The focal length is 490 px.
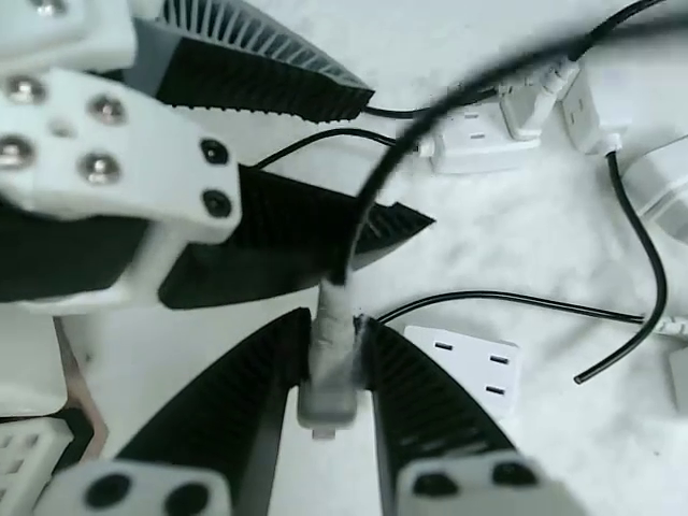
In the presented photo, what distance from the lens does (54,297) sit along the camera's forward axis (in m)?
0.083

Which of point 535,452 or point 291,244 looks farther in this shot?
point 535,452

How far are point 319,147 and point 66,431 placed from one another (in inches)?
6.70

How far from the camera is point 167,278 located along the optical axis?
3.61 inches

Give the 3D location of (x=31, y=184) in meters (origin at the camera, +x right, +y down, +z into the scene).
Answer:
(-0.040, -0.009, 0.063)

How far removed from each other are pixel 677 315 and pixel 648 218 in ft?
0.153

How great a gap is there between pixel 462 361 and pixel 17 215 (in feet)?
0.596

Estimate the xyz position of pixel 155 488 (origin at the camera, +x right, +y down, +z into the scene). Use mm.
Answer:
(-26, 34, 70)

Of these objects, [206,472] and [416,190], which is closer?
[206,472]

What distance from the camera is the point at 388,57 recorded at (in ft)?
0.938

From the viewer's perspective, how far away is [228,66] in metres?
0.103

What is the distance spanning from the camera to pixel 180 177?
3.06 inches

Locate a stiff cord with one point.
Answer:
(361,217)

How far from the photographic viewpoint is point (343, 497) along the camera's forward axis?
0.619 feet

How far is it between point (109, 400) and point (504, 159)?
0.696 ft

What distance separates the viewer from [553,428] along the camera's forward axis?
0.200 m

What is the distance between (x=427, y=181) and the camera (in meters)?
0.249
